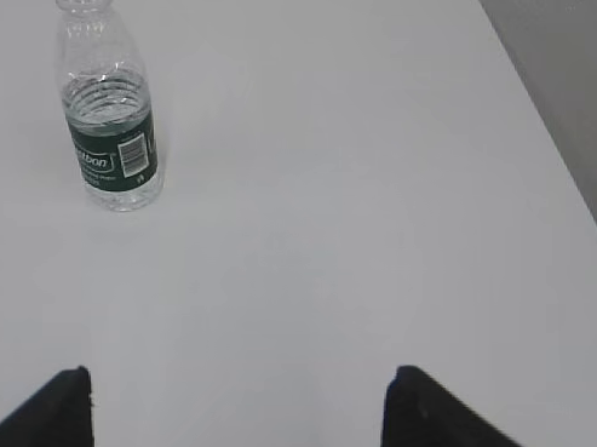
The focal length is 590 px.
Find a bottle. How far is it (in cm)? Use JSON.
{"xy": [99, 67], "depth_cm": 36.9}
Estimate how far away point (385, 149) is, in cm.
49.6
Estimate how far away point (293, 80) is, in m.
0.553
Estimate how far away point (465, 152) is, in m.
0.494
